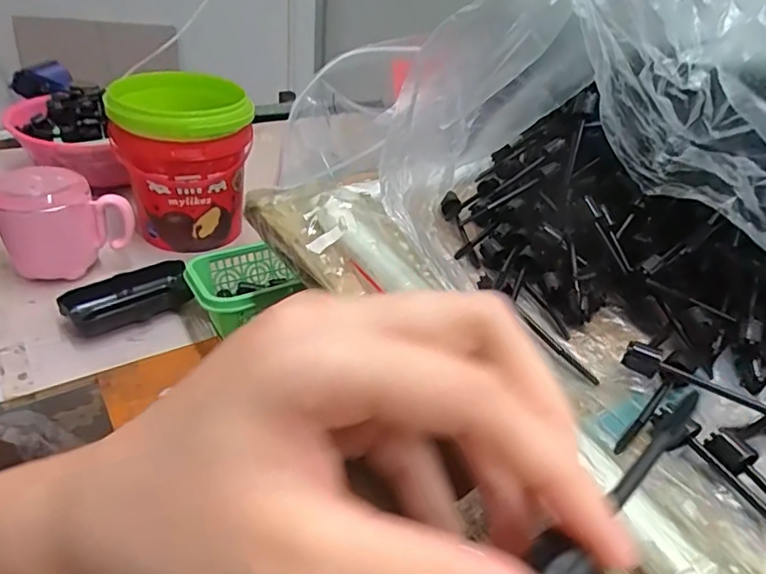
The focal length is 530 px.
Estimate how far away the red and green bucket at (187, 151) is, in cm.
56.4
